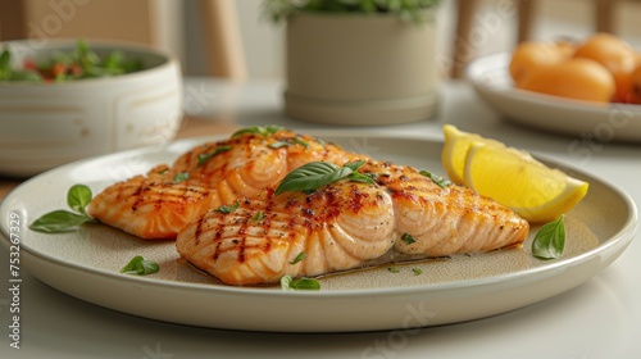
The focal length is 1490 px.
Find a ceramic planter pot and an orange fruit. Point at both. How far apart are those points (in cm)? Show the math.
Ceramic planter pot: at (360, 69), depth ~ 99.9 cm
Orange fruit: at (572, 81), depth ~ 98.8 cm
Offset across the image ~ 14.0 cm
Depth offset = 99.9 - 98.8 = 1.1 cm
Distance = sqrt(offset across the image**2 + depth offset**2) = sqrt(14.0**2 + 1.1**2) = 14.0 cm
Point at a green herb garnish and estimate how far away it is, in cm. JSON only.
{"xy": [321, 176], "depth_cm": 65.9}
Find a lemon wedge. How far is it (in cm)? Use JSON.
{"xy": [521, 182], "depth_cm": 73.1}
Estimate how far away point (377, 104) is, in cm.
100.6
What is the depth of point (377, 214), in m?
0.64
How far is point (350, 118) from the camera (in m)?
1.01
